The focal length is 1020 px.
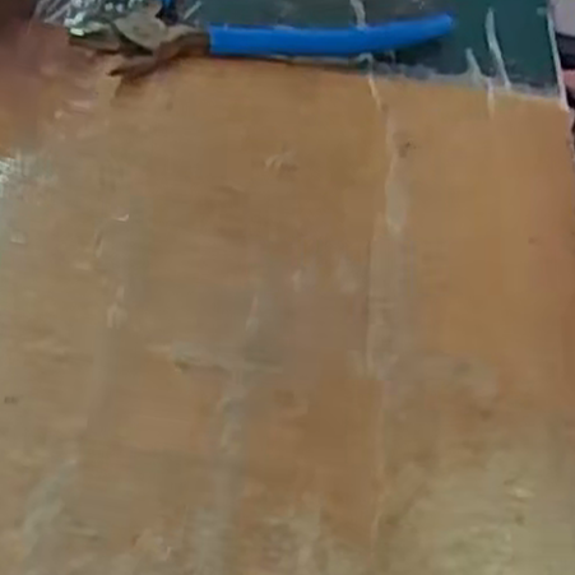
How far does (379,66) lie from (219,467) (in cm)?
20.0

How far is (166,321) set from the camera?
0.310 m

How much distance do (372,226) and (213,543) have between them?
13.2 cm

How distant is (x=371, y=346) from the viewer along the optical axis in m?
0.317

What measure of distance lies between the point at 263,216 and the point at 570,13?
308 millimetres

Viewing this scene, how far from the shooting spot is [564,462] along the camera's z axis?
0.301 meters

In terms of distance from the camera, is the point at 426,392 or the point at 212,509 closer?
the point at 212,509

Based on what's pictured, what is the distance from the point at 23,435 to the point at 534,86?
25.6 cm

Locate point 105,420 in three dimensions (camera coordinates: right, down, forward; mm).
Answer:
(-51, 37, 283)

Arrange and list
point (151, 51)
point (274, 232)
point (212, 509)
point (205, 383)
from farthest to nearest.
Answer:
point (151, 51) > point (274, 232) > point (205, 383) > point (212, 509)

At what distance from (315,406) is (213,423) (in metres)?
0.030

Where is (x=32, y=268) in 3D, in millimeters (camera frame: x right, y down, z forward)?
(-80, -6, 315)

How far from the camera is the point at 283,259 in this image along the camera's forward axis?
33.7 cm

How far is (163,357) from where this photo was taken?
30.2 cm

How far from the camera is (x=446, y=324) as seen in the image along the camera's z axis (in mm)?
329

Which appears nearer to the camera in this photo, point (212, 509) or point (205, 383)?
point (212, 509)

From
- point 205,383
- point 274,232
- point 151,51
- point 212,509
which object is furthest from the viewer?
point 151,51

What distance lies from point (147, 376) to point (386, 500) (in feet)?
0.247

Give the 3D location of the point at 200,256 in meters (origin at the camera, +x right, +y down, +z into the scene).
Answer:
(-0.028, -0.010, 0.330)

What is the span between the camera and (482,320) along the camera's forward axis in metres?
0.333

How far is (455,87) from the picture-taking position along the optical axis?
0.408 meters

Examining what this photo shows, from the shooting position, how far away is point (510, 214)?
0.364 meters
